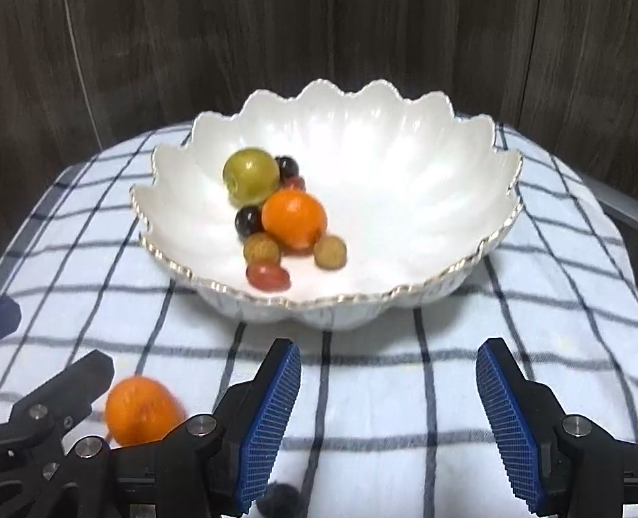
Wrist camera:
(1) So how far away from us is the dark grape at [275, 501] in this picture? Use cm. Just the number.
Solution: 17.4
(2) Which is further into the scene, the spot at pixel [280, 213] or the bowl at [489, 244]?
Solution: spot at pixel [280, 213]
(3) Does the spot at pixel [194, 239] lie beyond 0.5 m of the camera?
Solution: no
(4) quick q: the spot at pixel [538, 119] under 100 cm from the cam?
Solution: yes
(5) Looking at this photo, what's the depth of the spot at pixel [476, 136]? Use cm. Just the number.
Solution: 30.9
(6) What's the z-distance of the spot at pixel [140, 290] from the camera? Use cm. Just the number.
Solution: 29.3
